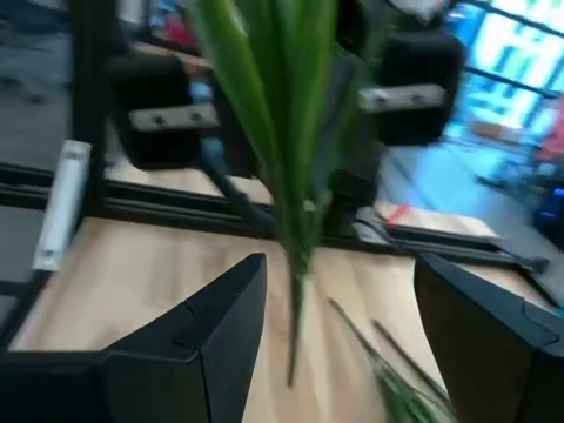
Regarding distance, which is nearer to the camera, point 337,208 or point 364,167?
point 364,167

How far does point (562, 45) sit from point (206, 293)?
218.91 inches

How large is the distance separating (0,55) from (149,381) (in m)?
3.74

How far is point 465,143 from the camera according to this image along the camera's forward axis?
454.8cm

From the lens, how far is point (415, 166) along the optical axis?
12.270 ft

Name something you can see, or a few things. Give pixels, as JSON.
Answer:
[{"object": "stems", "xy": [291, 235]}]

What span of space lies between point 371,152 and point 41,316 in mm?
428

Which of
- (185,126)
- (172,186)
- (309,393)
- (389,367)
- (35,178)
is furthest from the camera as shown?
(172,186)

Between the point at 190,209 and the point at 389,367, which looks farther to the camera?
the point at 190,209

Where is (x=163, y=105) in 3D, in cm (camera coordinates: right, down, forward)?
(-6.2, -5.7, 20.8)

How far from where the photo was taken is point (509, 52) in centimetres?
424.7

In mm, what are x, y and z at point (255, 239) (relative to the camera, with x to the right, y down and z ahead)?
(-39, 41, 583)

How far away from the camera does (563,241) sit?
9.190 ft

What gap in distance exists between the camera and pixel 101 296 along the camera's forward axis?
42.7cm

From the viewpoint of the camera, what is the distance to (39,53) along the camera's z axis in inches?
120.28

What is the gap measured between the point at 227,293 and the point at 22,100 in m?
3.38

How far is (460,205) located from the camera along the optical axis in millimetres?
3145

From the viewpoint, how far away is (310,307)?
0.49m
